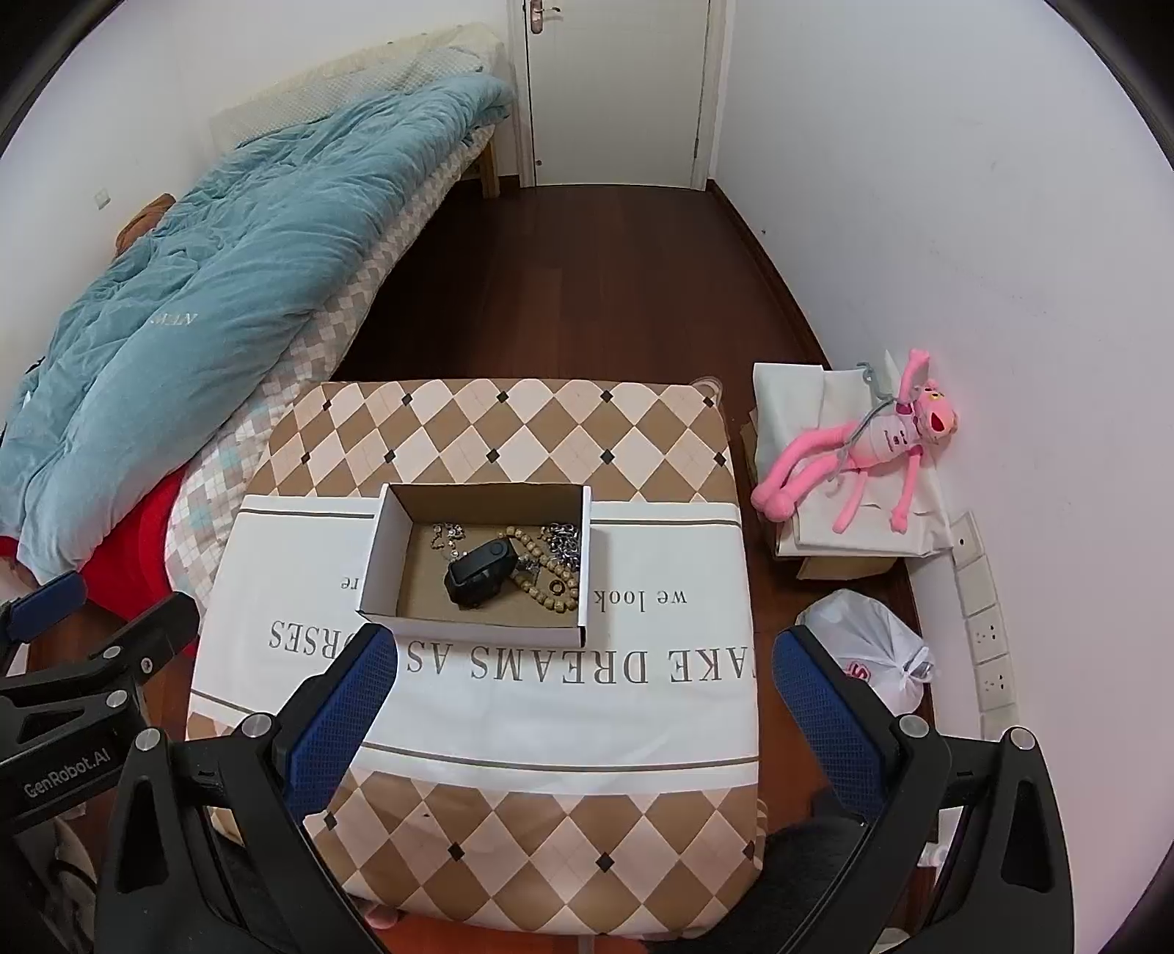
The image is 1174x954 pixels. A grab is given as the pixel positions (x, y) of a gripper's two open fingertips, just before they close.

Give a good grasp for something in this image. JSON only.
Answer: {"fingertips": [[437, 590], [528, 558]]}

